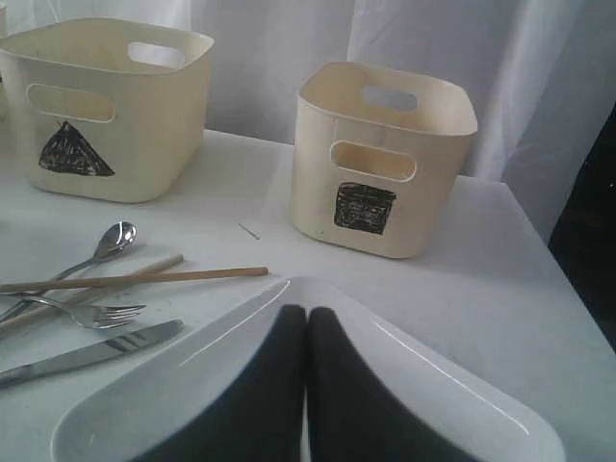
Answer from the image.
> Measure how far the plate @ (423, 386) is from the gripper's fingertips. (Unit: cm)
25.3cm.
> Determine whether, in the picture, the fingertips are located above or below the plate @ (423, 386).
Above.
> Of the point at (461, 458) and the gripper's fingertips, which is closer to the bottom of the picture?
The point at (461, 458).
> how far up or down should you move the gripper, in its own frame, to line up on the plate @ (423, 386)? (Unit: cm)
Down by 16.4cm.
